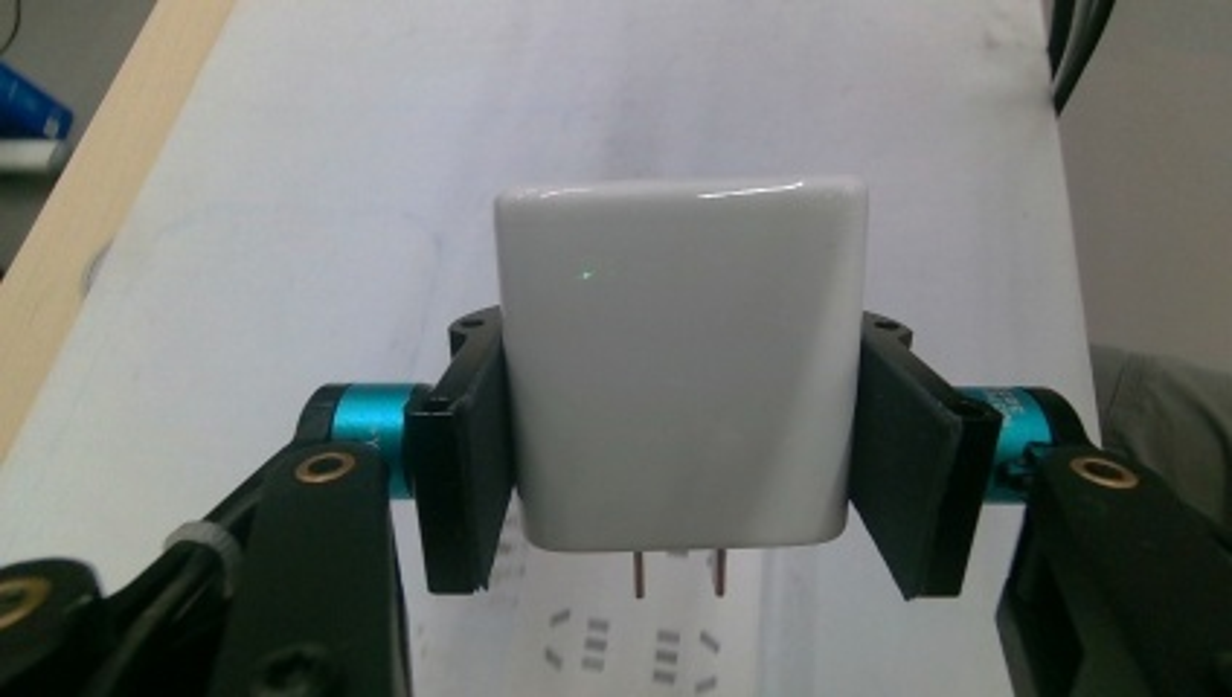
Prompt: Please tell me the depth of the glossy white plug adapter as seen from the camera.
Options: 152 millimetres | 83 millimetres | 25 millimetres | 45 millimetres
Response: 83 millimetres

Prompt: how wide the glossy white plug adapter is?
Options: 29 millimetres | 48 millimetres
Response: 48 millimetres

